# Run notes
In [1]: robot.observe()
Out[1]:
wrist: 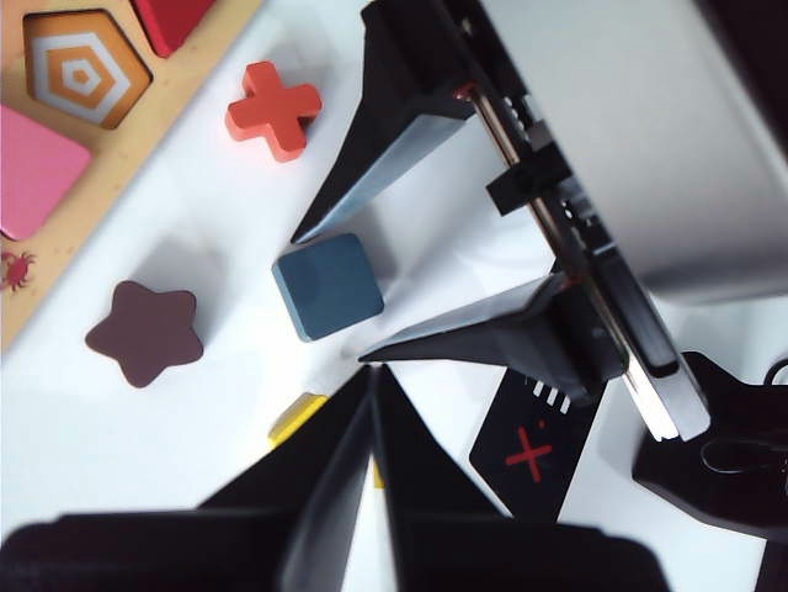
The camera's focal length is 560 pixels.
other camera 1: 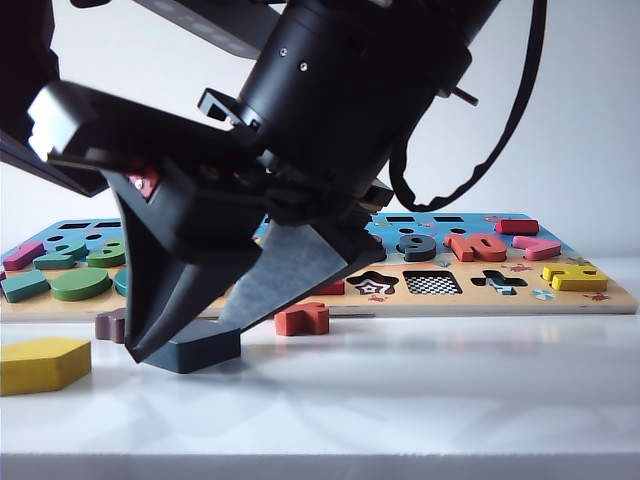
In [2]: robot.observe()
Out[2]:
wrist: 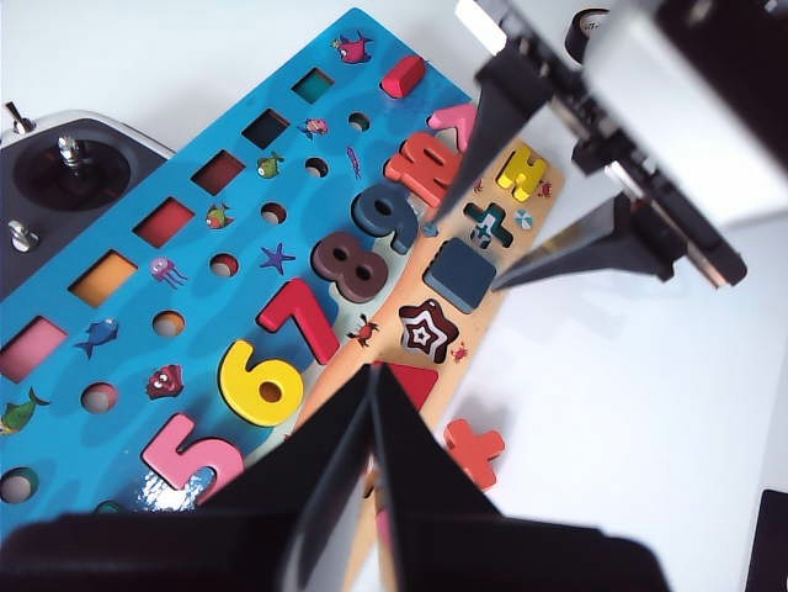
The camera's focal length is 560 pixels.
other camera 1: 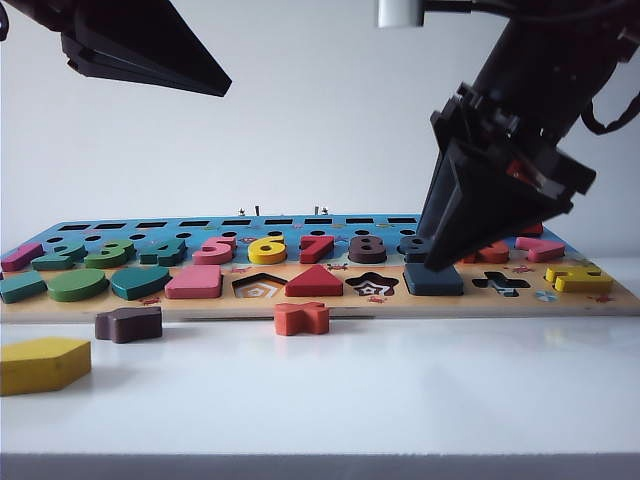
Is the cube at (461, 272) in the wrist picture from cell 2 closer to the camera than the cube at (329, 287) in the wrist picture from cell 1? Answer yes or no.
no
